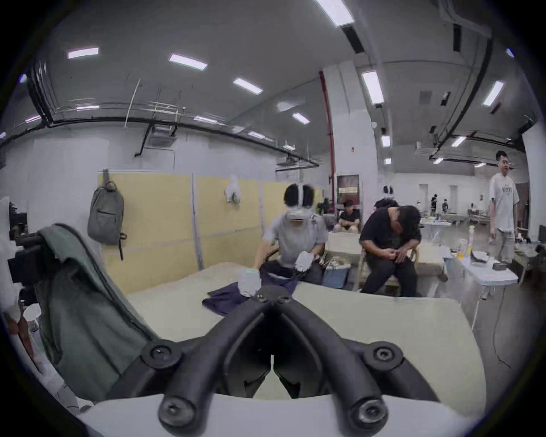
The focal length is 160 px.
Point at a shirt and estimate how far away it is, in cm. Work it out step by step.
Location: (294, 240)
Edges: (279, 247), (319, 215)
Size in the image = sqrt((319 - 279)^2 + (247 - 215)^2) = 51 px
Actual size ≈ 44.6 cm
Distance from the camera = focal length * actual size / size in the image = 160 * 44.6 / 51 = 139.9 cm
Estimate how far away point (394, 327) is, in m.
0.520
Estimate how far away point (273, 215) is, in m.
2.381
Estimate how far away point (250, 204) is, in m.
2.056
